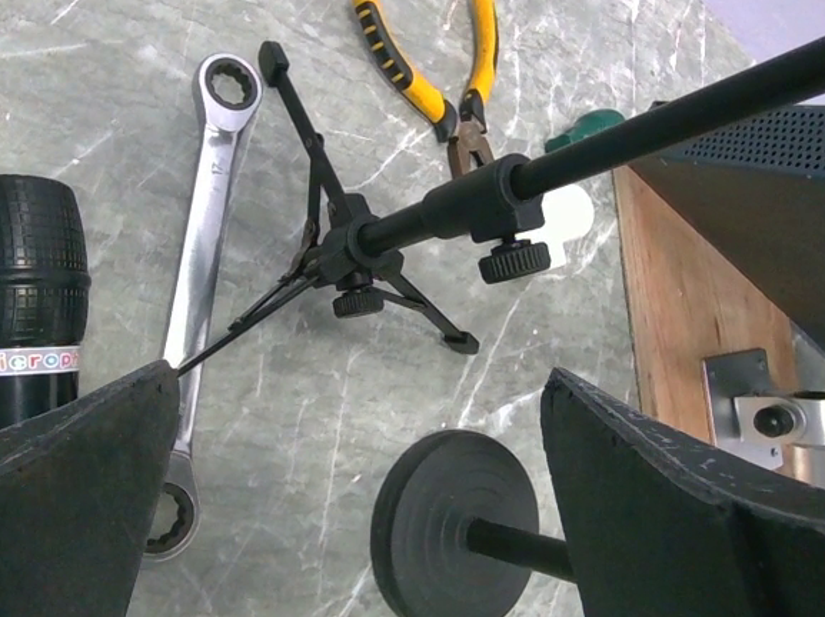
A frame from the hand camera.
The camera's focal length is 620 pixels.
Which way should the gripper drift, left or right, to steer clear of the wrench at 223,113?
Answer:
right
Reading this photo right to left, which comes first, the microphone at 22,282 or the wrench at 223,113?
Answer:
the wrench
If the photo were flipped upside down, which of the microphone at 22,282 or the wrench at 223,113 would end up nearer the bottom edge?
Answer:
the wrench
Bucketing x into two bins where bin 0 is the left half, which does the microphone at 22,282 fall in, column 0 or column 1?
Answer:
column 0
